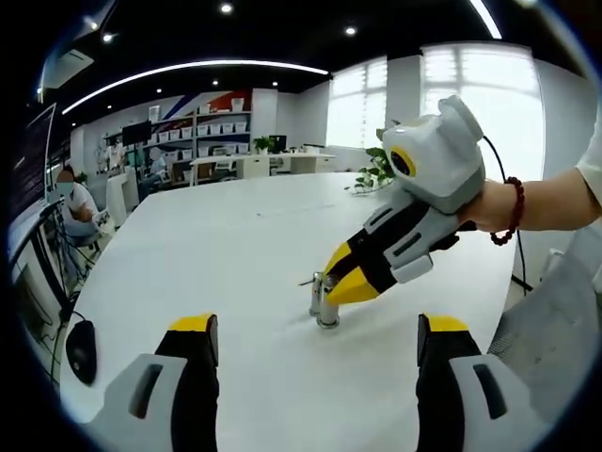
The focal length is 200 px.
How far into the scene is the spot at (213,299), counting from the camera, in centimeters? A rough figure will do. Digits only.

25

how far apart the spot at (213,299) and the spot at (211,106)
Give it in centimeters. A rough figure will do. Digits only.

575

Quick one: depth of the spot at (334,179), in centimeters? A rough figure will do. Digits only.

114

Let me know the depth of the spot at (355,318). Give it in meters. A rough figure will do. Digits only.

0.24

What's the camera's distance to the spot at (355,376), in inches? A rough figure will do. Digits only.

6

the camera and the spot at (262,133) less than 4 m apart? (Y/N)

N.

